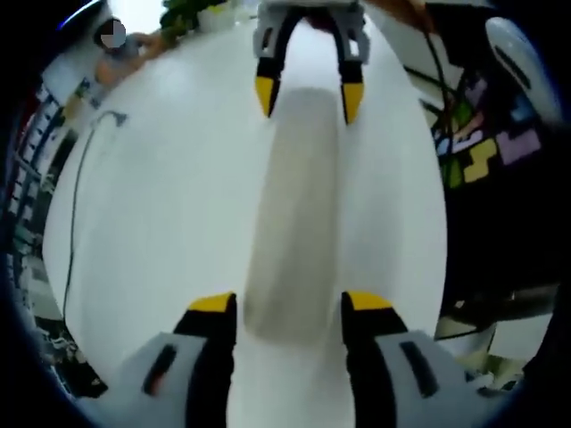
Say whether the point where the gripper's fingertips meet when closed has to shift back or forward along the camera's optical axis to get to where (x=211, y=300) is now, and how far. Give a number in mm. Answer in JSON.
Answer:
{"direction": "back", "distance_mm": 31}

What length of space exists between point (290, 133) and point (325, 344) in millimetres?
201

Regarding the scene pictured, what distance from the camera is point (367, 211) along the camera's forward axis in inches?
5.97

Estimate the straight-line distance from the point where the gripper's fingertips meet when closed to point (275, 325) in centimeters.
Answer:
3.9

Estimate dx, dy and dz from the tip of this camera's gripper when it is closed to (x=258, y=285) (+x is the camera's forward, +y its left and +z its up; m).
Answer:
(0.001, 0.021, -0.003)

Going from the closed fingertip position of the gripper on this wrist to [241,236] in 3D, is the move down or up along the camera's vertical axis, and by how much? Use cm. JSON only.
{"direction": "up", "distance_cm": 2.9}

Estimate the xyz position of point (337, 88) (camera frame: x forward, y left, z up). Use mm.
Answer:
(212, -65, 170)

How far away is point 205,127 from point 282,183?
0.144 m

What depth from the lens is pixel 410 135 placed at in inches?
7.00

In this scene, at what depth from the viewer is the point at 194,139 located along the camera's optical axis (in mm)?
199

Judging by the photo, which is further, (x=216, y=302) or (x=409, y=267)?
(x=409, y=267)

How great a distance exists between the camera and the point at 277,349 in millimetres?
119

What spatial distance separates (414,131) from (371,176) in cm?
10.5

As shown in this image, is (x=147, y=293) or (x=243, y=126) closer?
(x=147, y=293)

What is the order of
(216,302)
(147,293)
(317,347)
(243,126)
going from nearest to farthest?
(216,302), (317,347), (147,293), (243,126)

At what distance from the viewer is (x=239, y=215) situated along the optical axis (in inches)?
6.30

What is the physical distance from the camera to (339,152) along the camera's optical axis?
0.174m

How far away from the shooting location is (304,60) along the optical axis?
0.823 feet

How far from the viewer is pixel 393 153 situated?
0.558 feet

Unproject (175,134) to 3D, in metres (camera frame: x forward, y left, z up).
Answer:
(0.208, 0.161, 0.108)

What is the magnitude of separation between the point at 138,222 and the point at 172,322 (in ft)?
0.397

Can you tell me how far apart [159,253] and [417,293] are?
24.7cm

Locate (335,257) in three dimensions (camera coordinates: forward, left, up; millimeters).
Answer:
(133, -33, -34)

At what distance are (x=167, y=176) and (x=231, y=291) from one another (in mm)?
152

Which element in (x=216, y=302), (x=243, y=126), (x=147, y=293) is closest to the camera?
(x=216, y=302)

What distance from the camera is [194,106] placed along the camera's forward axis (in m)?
0.226

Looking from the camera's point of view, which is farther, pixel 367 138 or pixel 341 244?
pixel 367 138
